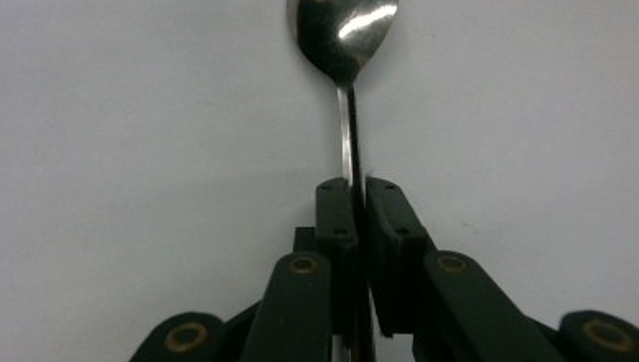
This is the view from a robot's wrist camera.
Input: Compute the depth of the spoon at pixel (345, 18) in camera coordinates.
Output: About 9.6 cm.
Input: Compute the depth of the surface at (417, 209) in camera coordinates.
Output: About 11.5 cm.
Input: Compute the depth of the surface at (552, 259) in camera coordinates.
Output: About 11.7 cm.
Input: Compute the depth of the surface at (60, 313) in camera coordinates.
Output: About 10.5 cm.
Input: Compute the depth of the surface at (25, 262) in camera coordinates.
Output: About 10.5 cm.
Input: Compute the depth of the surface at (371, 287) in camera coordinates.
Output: About 8.4 cm.
